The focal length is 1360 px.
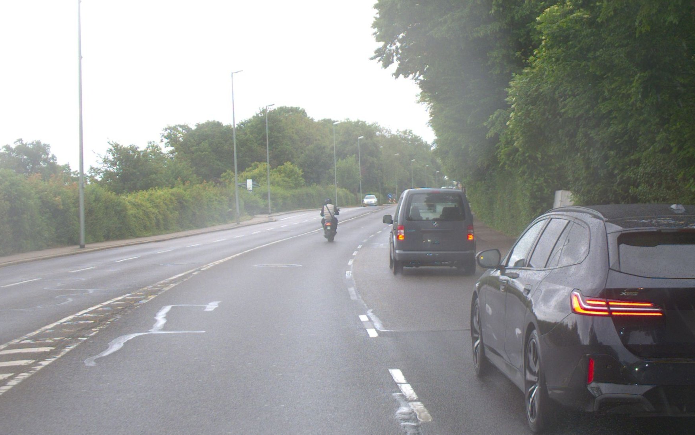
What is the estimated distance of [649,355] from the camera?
7.44 m

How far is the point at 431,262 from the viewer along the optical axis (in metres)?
28.2

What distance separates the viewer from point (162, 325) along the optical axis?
53.4 ft

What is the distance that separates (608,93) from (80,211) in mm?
31620

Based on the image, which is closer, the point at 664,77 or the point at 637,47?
the point at 664,77

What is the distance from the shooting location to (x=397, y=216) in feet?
99.4

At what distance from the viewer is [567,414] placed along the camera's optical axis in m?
7.52

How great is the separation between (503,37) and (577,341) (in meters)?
46.6

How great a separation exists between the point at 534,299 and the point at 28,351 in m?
7.30

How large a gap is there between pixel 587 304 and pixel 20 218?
4113 centimetres

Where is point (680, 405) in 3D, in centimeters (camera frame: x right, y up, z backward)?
(182, -102, -743)

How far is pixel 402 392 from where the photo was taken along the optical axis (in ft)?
35.0

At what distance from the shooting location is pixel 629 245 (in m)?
7.52

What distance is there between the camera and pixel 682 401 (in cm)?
754

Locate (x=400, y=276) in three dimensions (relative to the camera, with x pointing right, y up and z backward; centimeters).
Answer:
(103, -114, -2652)

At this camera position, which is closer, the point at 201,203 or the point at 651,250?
the point at 651,250

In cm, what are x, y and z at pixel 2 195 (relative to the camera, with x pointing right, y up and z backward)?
(-1117, 69, -4395)

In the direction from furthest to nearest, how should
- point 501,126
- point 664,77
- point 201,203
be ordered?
1. point 201,203
2. point 501,126
3. point 664,77

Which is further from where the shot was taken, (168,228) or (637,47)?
(168,228)

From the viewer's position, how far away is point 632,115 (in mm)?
25238

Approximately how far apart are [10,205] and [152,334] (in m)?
30.6

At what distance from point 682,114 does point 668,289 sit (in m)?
17.2

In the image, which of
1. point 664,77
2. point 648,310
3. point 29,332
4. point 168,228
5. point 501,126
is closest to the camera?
point 648,310
